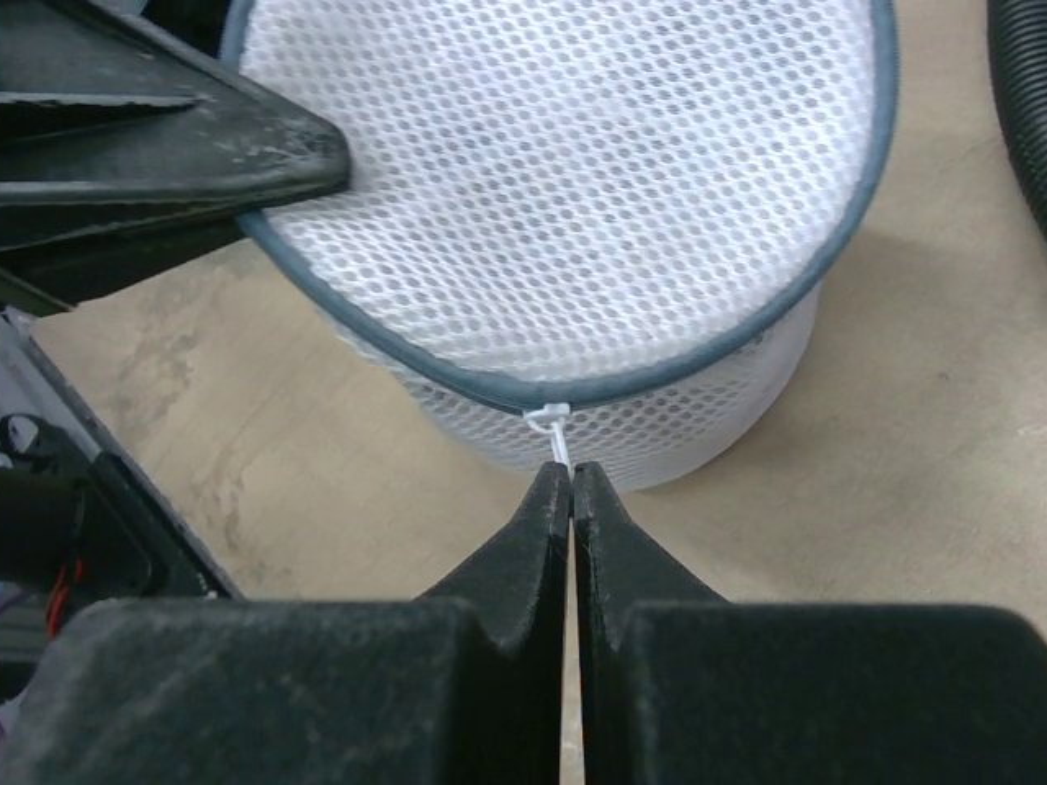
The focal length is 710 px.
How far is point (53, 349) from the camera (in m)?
0.55
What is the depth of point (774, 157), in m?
0.17
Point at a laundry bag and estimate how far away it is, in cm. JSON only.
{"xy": [620, 151], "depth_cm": 16.9}
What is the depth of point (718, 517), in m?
0.25
